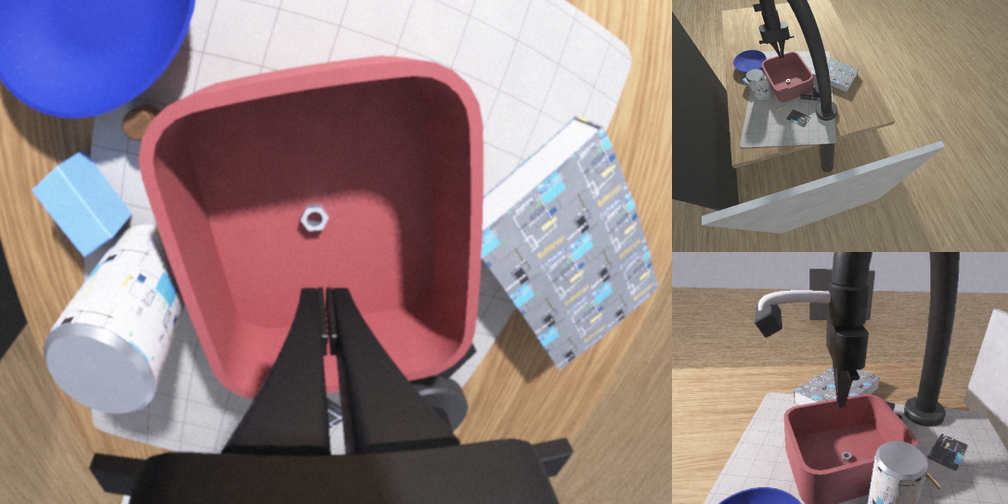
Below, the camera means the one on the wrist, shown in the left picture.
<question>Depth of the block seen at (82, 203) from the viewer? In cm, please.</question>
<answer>around 22.0 centimeters</answer>
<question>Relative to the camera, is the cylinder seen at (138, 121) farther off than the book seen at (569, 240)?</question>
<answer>no</answer>
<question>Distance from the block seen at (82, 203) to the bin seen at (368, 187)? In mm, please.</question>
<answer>around 185 millimeters</answer>
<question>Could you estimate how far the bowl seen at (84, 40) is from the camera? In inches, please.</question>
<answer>around 8.0 inches</answer>
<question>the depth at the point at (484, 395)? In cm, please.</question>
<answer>around 39.8 centimeters</answer>
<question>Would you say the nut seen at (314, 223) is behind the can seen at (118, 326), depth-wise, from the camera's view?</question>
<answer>yes</answer>
